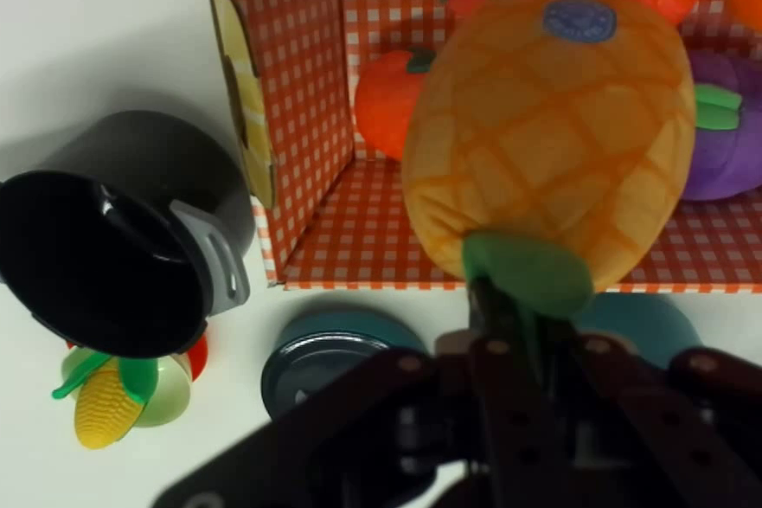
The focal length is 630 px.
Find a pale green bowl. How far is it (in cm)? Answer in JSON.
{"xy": [167, 401], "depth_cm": 40.6}
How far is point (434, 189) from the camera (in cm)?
16.2
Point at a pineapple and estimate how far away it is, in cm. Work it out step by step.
Pixel: (548, 133)
Edge pixels: (409, 125), (692, 150)
Apparent size = sqrt((692 - 409)**2 + (150 - 125)**2) = 284 px
Real size ~ 7.3 cm
Distance from the camera = focal length * real size / apparent size = 630 * 7.3 / 284 = 16.2 cm
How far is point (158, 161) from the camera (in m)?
0.298
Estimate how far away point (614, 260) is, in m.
0.156
